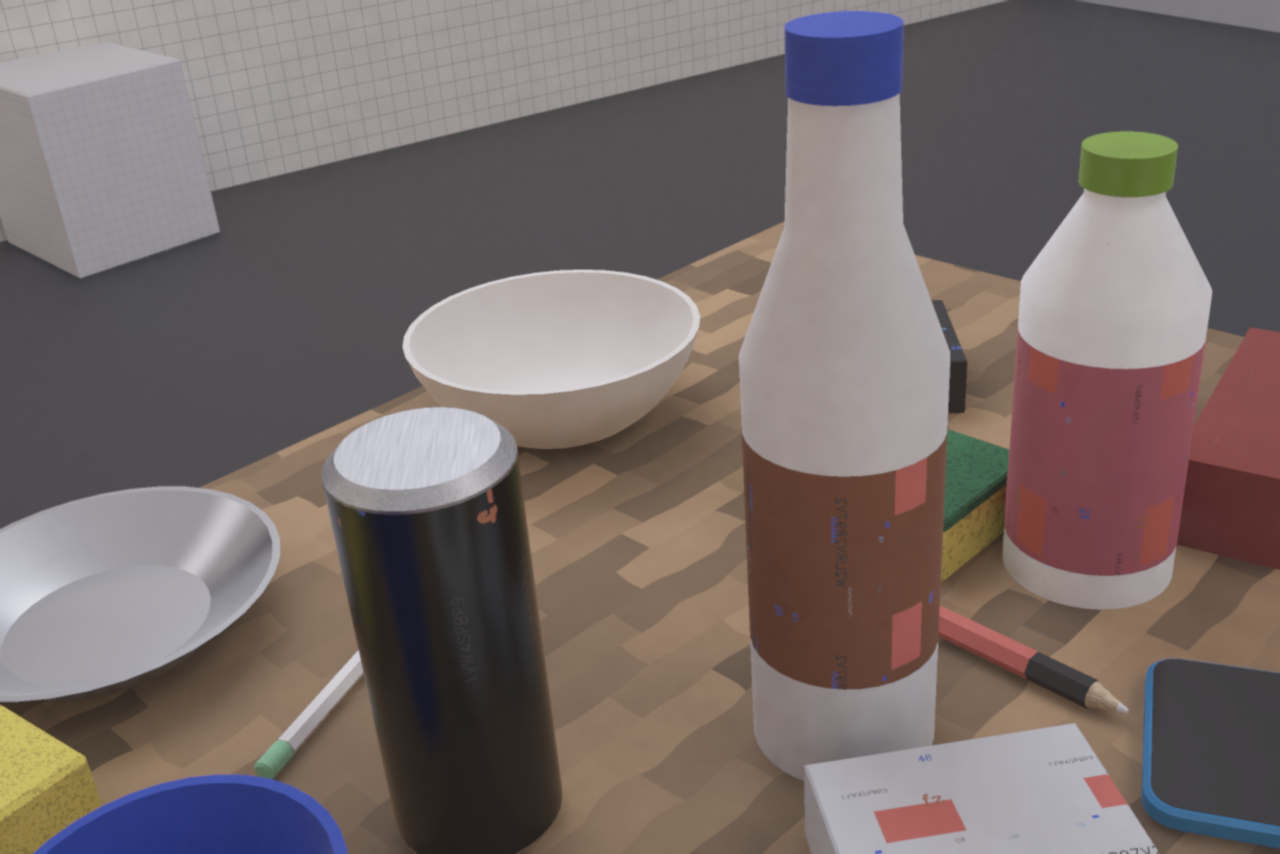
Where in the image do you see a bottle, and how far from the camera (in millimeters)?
(1106, 386), 453 millimeters

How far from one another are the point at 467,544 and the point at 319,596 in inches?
8.24

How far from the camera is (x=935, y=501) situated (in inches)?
15.29

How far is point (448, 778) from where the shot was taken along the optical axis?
38.5 cm

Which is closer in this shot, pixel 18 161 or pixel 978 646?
pixel 978 646

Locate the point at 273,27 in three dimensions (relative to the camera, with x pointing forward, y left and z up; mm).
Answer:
(3036, 829, 903)

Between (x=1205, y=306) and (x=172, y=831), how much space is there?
1.170 feet

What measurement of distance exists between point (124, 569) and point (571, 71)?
3.098 meters

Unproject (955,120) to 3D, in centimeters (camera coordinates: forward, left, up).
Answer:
(316.6, -74.4, 72.3)

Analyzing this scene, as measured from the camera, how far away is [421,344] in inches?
25.55

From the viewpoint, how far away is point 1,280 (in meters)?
2.675

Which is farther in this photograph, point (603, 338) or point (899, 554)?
point (603, 338)

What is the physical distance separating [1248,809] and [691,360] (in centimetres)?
37.7

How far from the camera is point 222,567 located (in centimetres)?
54.8

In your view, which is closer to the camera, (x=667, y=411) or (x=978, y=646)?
(x=978, y=646)

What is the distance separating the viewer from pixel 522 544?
371 mm

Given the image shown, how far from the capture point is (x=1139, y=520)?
1.568ft

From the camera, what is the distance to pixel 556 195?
2892 mm
